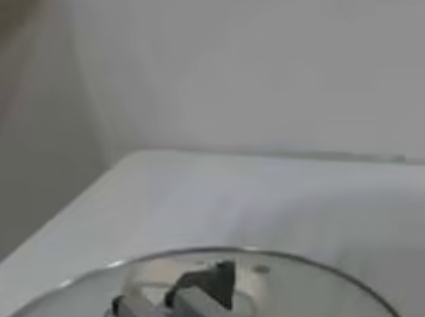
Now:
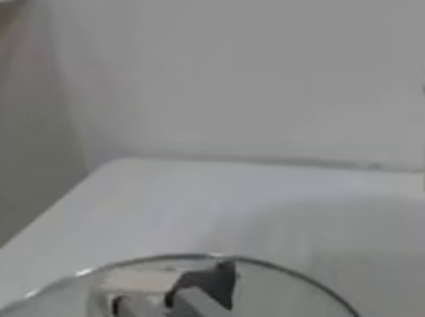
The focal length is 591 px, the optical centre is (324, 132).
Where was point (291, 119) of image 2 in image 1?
[313, 110]
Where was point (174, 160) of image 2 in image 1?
[196, 151]
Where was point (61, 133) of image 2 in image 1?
[83, 124]
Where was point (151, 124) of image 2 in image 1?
[172, 115]
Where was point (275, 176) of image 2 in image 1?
[298, 167]
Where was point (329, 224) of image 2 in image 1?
[355, 216]
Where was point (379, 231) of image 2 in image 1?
[406, 223]
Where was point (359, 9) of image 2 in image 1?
out of view
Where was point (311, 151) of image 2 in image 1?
[333, 142]
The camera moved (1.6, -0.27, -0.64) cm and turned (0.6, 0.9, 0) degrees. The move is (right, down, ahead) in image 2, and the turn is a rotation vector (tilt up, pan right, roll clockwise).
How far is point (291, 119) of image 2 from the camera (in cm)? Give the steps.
Same point in image 1: (313, 110)
Lens distortion: small
With the camera's turn undone = (313, 110) rotated by (-0.6, -0.9, 0) degrees = (304, 116)
Parallax in x = 304 - 291 = 13 px
Pixels from centre = 304 - 324 = -20 px
Depth = (focal length * move right - pixels from centre * move ahead) / parallax = (591 * 1.6 - (-20) * (-0.64)) / 13 = (945.6 - 12.8) / 13 = 932.8 / 13 = 71.8 cm
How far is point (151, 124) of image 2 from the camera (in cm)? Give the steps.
Same point in image 1: (172, 115)
Lens distortion: small
With the camera's turn undone = (172, 115) rotated by (-0.6, -0.9, 0) degrees = (162, 121)
Parallax in x = 162 - 151 = 11 px
Pixels from centre = 162 - 324 = -162 px
Depth = (focal length * move right - pixels from centre * move ahead) / parallax = (591 * 1.6 - (-162) * (-0.64)) / 11 = (945.6 - 103.68) / 11 = 841.92 / 11 = 76.5 cm
